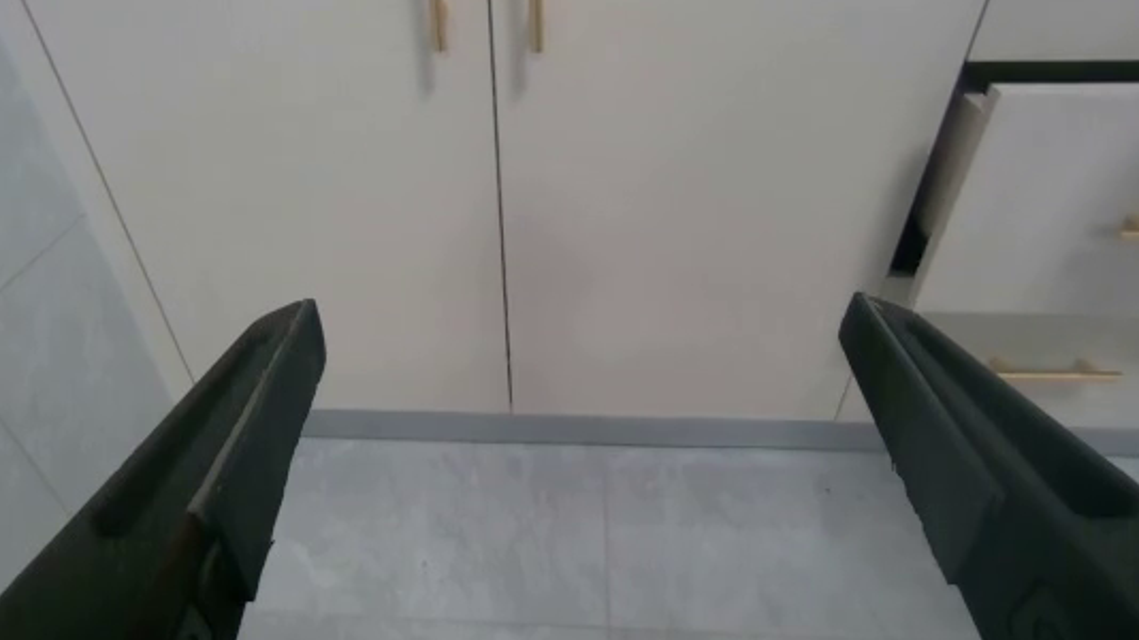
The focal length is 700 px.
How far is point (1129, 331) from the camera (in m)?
0.77
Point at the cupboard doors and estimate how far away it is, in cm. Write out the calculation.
Pixel: (711, 173)
Edge pixels: (504, 188), (913, 188)
Size in pixels = 913 − 504 = 409 px
True size ≈ 38.6 cm
Depth = focal length × true size / size in pixels = 700 × 38.6 / 409 = 66.1 cm
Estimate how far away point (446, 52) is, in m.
0.59
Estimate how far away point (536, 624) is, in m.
0.79
